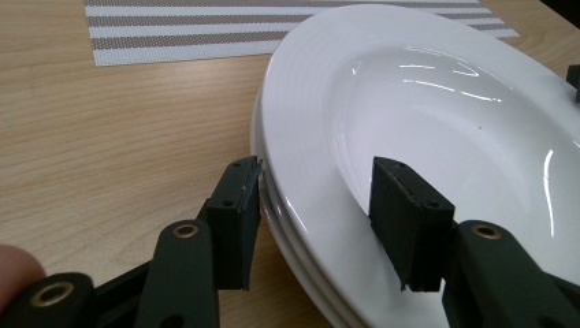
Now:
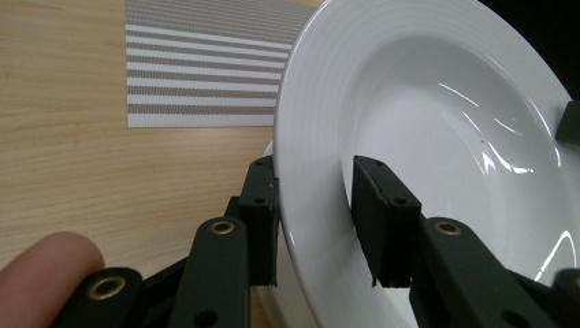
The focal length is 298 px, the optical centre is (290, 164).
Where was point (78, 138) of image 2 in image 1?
[36, 83]
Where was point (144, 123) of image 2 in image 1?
[115, 60]
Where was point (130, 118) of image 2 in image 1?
[97, 55]
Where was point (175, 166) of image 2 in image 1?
[160, 107]
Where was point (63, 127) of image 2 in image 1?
[14, 71]
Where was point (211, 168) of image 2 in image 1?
[203, 107]
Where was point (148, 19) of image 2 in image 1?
out of view
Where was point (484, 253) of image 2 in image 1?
on the gripper
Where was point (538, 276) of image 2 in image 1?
out of view
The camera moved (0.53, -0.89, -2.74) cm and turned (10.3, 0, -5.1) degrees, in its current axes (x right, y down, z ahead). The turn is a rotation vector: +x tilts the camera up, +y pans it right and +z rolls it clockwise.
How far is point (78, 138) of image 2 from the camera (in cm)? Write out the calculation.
Same point in image 1: (36, 83)
Lens distortion: small
With the camera's turn undone = (36, 83) rotated by (-10.3, 0, 5.1) degrees = (51, 117)
Parallax in x = 51 - 78 = -27 px
Pixels from centre = 51 - 290 = -239 px
Depth = (focal length * move right - pixels from centre * move ahead) / parallax = (298 * 0.53 - (-239) * (-2.74)) / (-27) = (157.94 - 654.86) / (-27) = -496.92 / (-27) = 18.4 cm
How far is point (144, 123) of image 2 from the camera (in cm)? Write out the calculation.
Same point in image 1: (115, 60)
Lens distortion: small
With the camera's turn undone = (115, 60) rotated by (-10.3, 0, 5.1) degrees = (131, 103)
Parallax in y = 103 - 123 = -20 px
Pixels from centre = 103 - 164 = -61 px
Depth = (focal length * move down - pixels from centre * move ahead) / parallax = (298 * (-0.89) - (-61) * (-2.74)) / (-20) = (-265.22 - 167.14) / (-20) = -432.36 / (-20) = 21.6 cm
